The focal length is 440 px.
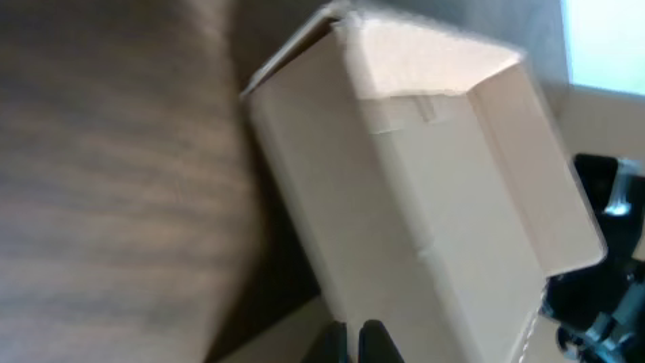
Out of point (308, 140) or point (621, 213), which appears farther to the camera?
point (621, 213)

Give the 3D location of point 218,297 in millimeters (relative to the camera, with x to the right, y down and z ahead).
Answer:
(-40, 45, 173)

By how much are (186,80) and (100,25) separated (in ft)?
0.093

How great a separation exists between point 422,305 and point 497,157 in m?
0.175

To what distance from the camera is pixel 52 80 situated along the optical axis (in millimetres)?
103

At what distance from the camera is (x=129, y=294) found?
0.138 meters

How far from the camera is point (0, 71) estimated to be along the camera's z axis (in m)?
0.094

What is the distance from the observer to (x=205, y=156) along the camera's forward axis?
146 mm

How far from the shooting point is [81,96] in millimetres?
109

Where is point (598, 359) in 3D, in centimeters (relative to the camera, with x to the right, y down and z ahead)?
(23.2, 15.0, 35.0)

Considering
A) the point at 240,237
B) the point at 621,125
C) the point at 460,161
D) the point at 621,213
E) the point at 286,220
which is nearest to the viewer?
the point at 240,237

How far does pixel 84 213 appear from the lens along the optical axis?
4.66 inches

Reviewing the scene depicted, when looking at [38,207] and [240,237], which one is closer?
[38,207]

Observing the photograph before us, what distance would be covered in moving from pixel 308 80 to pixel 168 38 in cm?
4.0

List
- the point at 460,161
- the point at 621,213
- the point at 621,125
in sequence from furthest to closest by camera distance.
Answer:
1. the point at 621,125
2. the point at 621,213
3. the point at 460,161

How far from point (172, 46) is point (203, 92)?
0.057 ft

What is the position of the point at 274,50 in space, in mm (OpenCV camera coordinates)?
(-17, -46, 158)

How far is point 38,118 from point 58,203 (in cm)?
2.2

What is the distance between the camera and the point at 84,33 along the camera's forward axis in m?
0.106

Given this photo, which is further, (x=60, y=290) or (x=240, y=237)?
(x=240, y=237)

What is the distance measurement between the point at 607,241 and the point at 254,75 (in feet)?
0.935

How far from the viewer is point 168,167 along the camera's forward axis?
0.447ft

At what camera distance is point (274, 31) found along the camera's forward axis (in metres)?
0.155
